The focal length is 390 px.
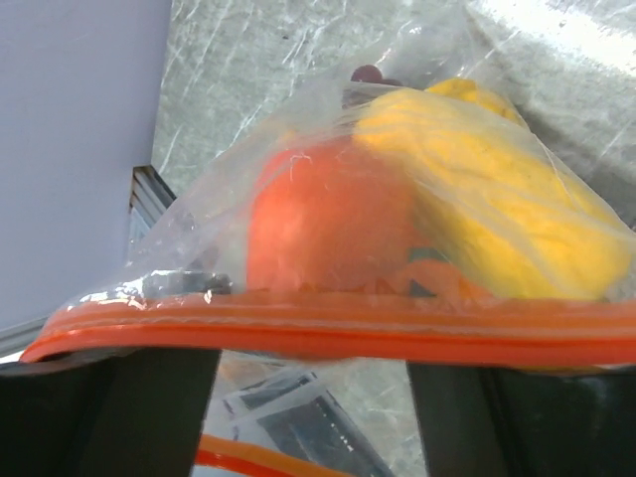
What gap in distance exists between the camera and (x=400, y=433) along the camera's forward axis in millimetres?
348

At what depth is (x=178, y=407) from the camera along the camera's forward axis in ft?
0.323

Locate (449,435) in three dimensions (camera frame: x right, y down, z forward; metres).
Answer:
(0.027, 0.044, 0.086)

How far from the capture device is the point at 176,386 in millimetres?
97

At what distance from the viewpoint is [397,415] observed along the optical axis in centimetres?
34.7

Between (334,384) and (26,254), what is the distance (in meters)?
0.510

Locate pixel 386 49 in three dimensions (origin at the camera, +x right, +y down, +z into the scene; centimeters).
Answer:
(4.4, -13.5, 28.1)

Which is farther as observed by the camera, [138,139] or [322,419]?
[138,139]

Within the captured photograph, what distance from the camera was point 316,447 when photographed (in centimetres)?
43.4

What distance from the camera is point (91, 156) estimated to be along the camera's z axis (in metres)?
0.551

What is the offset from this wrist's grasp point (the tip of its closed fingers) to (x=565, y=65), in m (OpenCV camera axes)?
(0.136, -0.111, 0.060)

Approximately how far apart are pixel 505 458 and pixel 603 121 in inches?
8.08

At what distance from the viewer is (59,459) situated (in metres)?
0.061

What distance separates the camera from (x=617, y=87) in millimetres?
196

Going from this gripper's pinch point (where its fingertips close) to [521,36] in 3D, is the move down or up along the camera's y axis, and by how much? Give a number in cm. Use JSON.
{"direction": "up", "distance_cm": 13.3}

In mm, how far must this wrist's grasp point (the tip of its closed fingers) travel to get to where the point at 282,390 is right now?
350

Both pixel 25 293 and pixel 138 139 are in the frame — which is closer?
pixel 138 139

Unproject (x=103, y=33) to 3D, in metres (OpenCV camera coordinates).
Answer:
(-0.266, -0.244, 0.463)

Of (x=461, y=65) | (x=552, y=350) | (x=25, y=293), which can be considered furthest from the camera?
(x=25, y=293)

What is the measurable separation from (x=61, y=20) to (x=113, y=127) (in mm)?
144

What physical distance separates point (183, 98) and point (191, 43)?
2.67 inches

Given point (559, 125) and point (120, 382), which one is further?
point (559, 125)

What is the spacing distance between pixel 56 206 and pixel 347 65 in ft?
1.619

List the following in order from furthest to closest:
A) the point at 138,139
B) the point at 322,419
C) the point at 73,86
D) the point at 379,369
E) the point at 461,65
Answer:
the point at 138,139 → the point at 73,86 → the point at 322,419 → the point at 379,369 → the point at 461,65

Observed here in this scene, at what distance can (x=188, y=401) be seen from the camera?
10.5cm

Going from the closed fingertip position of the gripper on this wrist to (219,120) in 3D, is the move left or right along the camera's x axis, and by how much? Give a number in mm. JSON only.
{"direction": "left", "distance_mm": 115}

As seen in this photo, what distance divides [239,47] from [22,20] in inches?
9.37
